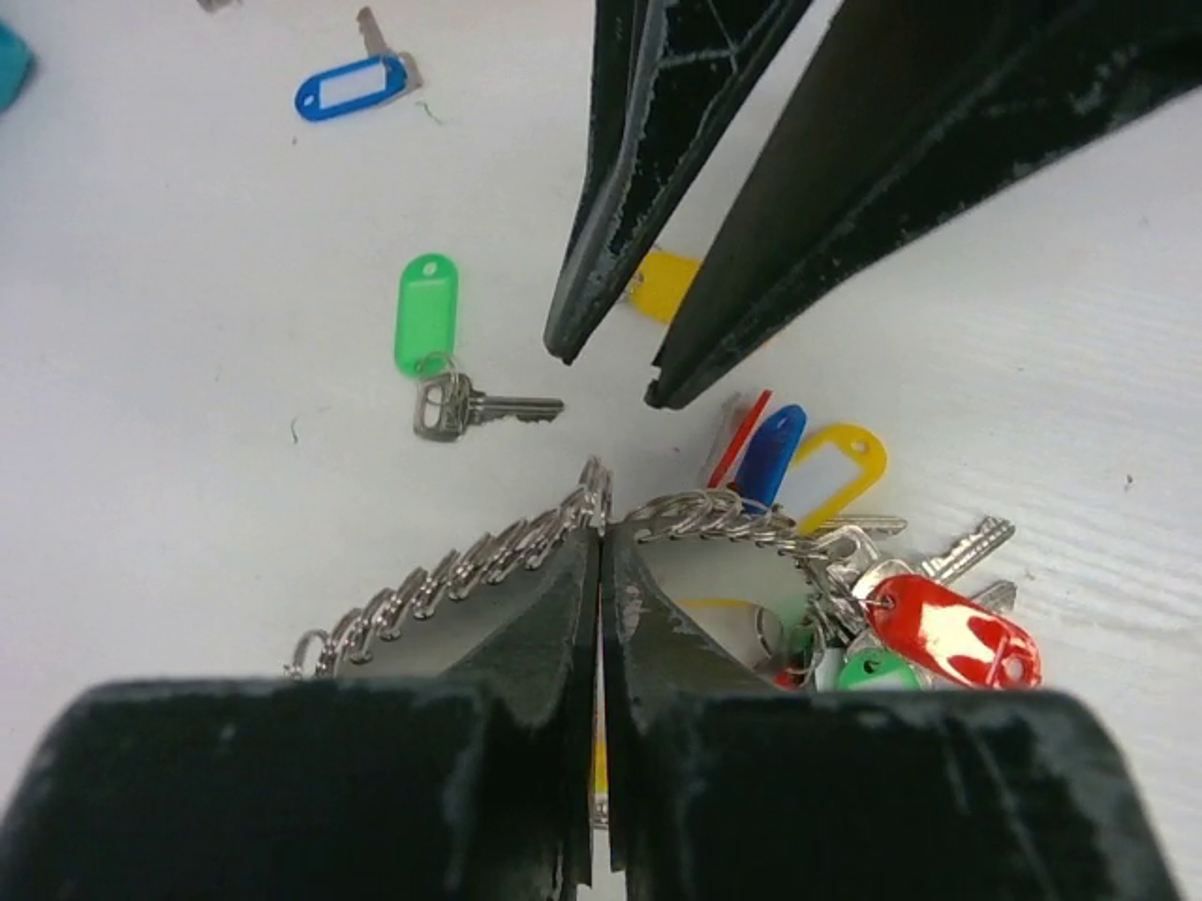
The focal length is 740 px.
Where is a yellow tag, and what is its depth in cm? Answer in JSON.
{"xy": [836, 464], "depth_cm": 22.2}
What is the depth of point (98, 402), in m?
0.28
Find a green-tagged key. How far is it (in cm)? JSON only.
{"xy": [427, 299], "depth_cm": 26.1}
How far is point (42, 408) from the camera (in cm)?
28.3
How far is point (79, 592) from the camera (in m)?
0.26
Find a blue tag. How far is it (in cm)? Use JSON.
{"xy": [774, 442], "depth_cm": 21.2}
